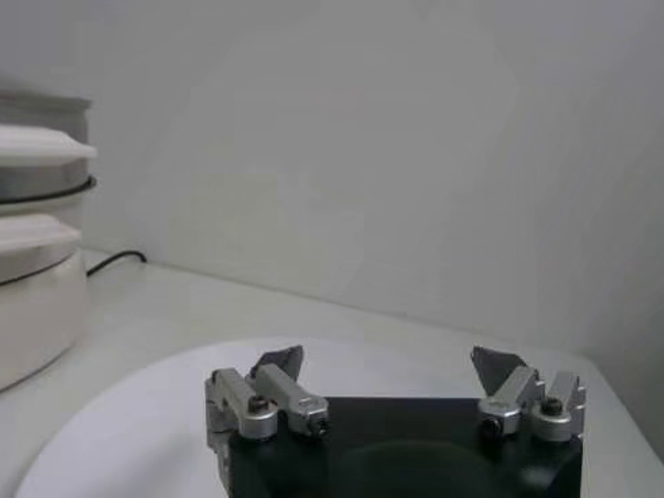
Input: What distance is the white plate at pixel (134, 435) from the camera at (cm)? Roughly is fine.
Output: about 31 cm
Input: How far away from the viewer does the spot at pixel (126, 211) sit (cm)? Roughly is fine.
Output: about 67 cm
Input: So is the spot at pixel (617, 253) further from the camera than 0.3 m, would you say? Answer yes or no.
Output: yes
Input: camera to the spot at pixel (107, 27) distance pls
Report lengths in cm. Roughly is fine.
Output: about 62 cm
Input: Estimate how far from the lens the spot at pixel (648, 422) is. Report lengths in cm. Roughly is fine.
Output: about 55 cm
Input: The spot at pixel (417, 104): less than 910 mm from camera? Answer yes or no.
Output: yes
